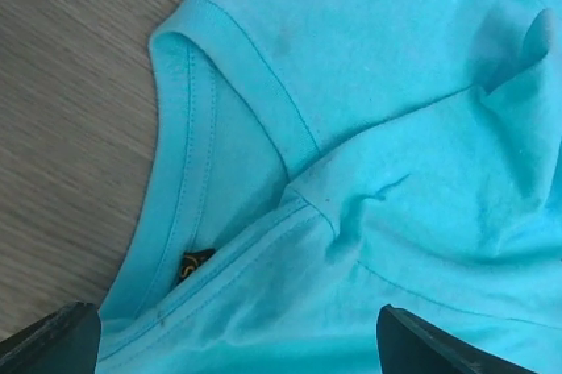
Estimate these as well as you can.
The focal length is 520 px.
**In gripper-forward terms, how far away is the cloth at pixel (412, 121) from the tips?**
about 10.4 cm

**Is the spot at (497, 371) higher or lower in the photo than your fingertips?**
lower

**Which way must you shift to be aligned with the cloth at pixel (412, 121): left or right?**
right

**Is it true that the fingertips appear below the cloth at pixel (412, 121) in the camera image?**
yes

